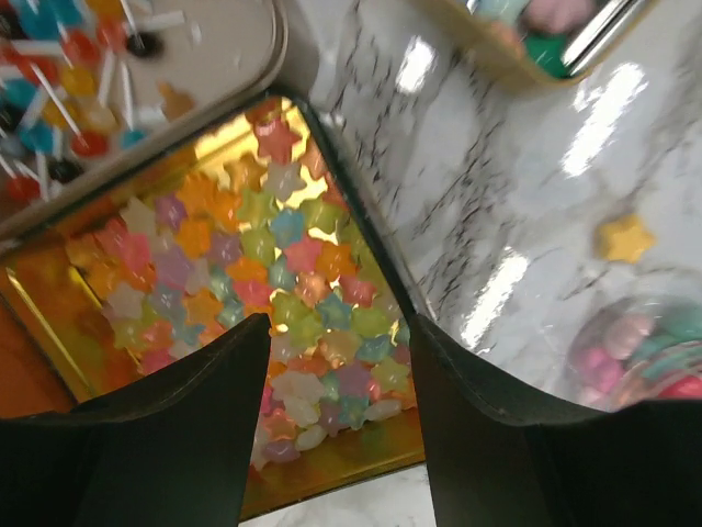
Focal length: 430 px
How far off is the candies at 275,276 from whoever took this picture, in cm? 22.4 cm
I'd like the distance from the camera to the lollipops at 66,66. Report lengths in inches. 8.1 in
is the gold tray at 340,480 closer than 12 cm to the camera no
